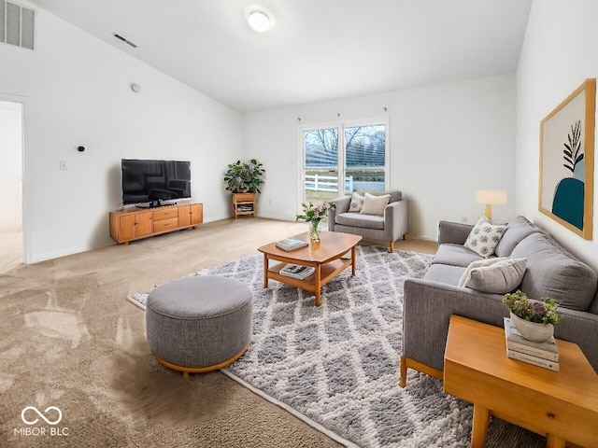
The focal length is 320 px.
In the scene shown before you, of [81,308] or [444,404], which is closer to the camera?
[444,404]

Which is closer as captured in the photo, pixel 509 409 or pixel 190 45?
pixel 509 409

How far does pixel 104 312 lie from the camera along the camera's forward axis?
2684mm

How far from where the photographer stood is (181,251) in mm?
4566

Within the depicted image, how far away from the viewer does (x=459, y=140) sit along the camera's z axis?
16.0 feet

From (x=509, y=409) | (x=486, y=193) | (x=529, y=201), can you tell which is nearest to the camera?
(x=509, y=409)

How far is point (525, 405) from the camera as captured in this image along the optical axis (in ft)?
3.69

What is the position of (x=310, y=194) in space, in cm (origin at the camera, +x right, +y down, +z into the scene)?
(24, -62, 674)

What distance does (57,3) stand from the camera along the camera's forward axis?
12.6 feet

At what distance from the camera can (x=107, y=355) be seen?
6.79 ft

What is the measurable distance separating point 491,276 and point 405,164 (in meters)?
4.11

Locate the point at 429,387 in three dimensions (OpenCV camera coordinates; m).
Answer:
(0.70, 0.88, 1.72)

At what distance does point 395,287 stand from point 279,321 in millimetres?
1273

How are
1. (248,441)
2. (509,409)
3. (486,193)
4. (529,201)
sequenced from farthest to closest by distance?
1. (486,193)
2. (529,201)
3. (248,441)
4. (509,409)

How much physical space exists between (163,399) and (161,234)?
4291 mm

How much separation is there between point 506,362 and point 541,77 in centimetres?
269

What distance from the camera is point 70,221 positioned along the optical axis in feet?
14.6

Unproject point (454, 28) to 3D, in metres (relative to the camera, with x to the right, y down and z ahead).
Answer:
(1.74, -2.19, 3.60)

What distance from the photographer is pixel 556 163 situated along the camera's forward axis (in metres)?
2.21

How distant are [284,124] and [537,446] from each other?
635 cm

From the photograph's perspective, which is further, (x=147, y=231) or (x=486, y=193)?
(x=147, y=231)

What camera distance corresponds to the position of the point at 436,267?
259cm

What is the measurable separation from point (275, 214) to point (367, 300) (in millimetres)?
4601
